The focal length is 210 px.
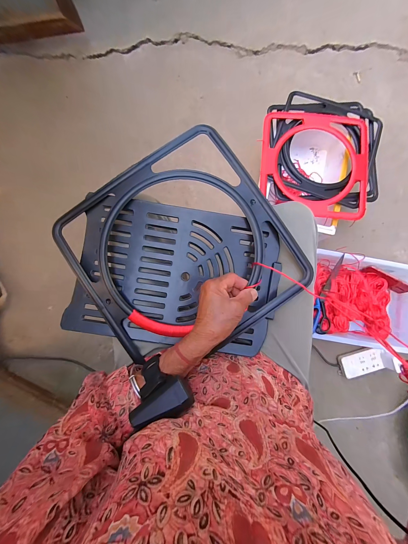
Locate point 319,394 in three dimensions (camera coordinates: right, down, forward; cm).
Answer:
(43.2, 45.9, 78.7)

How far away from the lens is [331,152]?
0.833m

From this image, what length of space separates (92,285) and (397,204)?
3.762 feet

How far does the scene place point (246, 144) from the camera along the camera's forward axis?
0.870 m

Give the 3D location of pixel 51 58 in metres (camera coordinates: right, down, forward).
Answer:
(-0.618, -0.862, 0.851)

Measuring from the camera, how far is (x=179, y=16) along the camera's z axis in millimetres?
881

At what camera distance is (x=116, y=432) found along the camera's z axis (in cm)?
25.1

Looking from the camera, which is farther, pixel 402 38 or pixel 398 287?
pixel 402 38

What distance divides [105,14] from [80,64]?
257 mm

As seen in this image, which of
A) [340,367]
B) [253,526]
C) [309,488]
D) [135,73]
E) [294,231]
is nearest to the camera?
[253,526]

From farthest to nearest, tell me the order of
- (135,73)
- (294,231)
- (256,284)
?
(135,73)
(294,231)
(256,284)

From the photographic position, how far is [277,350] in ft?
1.182

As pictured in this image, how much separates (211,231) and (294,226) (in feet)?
0.502

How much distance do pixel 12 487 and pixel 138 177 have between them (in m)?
0.396

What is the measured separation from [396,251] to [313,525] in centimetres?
105.5

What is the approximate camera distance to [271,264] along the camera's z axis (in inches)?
14.55

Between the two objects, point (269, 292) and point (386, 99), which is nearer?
point (269, 292)

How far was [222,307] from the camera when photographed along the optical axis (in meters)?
0.284

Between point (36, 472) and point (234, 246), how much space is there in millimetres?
366

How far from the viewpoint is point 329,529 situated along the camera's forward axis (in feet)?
0.496

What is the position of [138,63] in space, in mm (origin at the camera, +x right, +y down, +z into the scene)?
(-271, -864, 872)

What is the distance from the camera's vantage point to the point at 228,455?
7.67 inches

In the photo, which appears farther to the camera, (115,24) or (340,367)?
(115,24)
